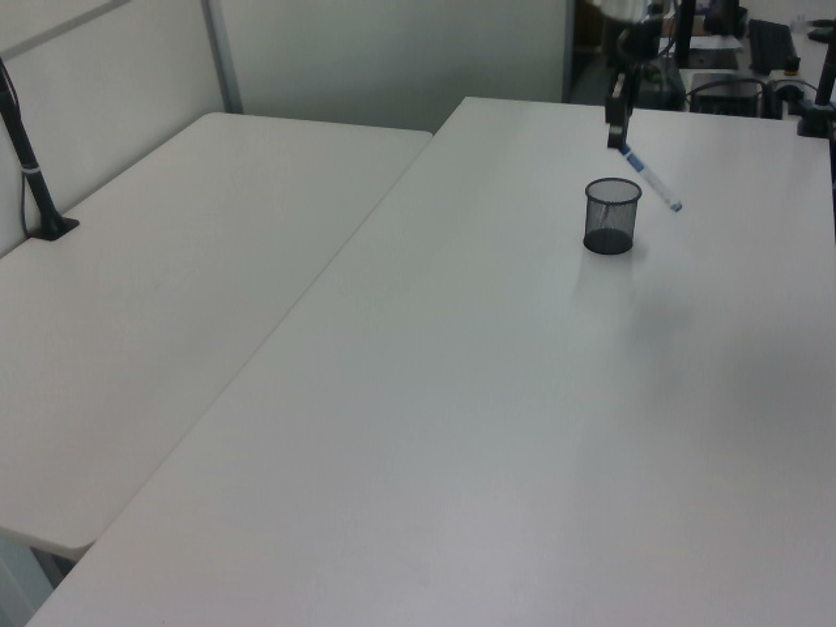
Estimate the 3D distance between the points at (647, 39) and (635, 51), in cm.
2.0
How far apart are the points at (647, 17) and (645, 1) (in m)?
0.020
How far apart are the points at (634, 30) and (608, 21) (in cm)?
4.7
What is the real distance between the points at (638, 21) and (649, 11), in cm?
2.2
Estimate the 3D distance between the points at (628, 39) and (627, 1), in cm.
4.9
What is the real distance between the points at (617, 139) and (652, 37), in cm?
14.5
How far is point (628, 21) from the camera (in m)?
1.007
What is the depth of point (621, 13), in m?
0.995
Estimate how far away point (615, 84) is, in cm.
104.3
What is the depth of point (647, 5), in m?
0.982
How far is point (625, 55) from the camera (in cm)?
102.6
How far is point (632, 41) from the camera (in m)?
1.014
